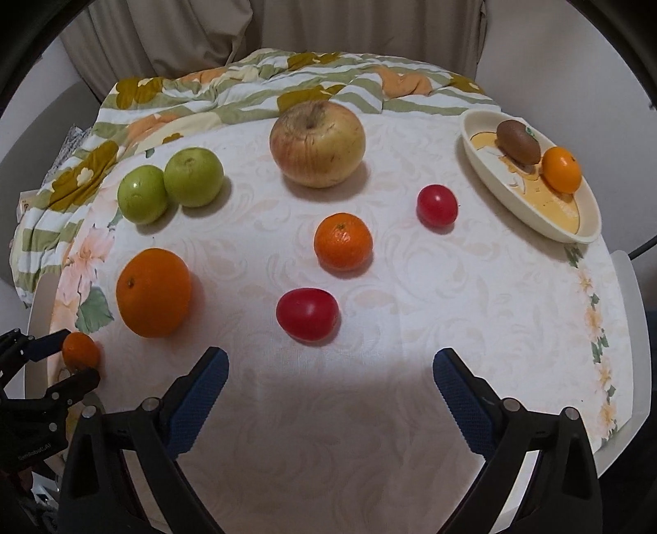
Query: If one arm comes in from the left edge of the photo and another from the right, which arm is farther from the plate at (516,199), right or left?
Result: Left.
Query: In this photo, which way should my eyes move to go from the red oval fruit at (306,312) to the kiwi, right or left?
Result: Right.
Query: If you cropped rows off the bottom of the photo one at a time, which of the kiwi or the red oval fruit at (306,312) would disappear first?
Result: The red oval fruit.
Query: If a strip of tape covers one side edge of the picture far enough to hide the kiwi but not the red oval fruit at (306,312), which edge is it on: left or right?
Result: Right.
